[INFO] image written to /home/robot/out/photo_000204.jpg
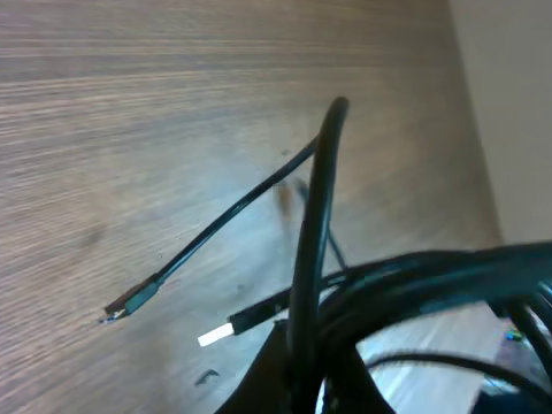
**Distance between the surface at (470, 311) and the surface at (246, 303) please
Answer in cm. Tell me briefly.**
About 44.8 cm apart.

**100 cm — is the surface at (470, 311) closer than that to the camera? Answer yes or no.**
yes

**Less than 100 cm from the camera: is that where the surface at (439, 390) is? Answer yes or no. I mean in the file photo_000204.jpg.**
yes

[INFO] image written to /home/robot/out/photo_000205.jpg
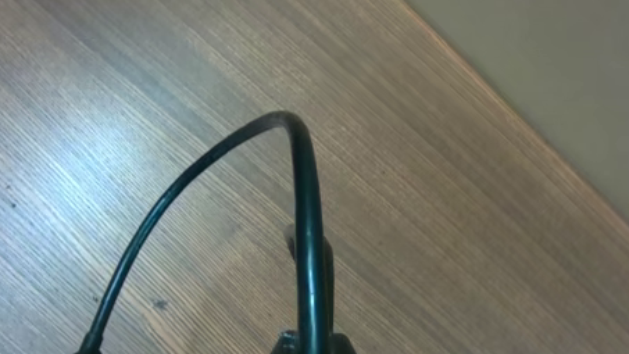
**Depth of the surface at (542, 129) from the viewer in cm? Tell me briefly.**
Somewhere near 45.4 cm.

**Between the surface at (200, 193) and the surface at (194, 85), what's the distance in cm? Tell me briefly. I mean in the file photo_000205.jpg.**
9.4 cm or so.

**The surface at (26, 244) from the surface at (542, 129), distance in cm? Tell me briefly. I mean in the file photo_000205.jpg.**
About 46.4 cm.

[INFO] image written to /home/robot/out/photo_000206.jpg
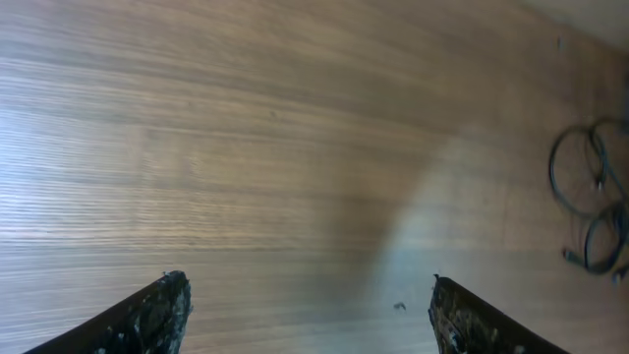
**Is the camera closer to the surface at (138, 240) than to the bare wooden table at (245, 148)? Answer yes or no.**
yes

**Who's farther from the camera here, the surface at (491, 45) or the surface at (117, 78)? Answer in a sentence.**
It would be the surface at (491, 45).

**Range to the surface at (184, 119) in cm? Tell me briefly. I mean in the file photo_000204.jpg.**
Roughly 29.0 cm.

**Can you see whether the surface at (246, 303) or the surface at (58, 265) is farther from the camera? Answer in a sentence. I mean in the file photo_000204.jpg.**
My answer is the surface at (246, 303).

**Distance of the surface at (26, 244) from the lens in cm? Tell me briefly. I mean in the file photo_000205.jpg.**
Around 30.9 cm.

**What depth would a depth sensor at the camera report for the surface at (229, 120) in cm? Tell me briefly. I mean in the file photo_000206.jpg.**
30.8 cm or so.

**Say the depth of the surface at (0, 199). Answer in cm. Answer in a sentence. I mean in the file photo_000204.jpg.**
That's 21.5 cm.

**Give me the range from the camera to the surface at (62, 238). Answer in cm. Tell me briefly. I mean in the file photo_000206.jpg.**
Estimated at 25.0 cm.

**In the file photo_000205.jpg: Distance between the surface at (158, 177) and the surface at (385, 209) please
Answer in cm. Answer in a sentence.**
That's roughly 18.7 cm.

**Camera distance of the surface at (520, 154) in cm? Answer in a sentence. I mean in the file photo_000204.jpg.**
The surface at (520, 154) sits about 65.0 cm away.

